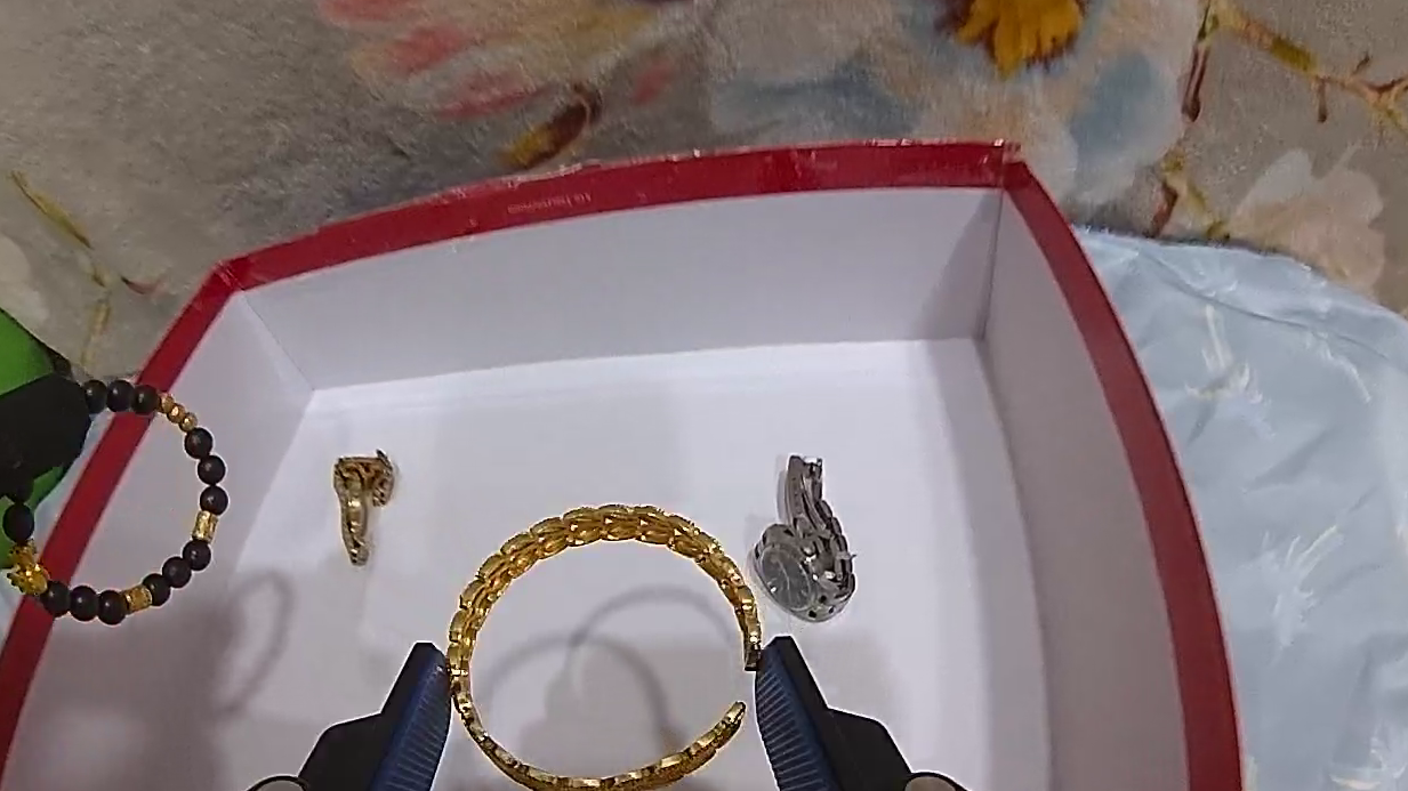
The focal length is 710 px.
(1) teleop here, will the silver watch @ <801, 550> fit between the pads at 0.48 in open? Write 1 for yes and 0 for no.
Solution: 0
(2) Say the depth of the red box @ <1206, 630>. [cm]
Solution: 9.3
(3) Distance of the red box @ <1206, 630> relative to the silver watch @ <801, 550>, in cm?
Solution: 12.7
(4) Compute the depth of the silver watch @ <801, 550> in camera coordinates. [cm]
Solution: 21.0
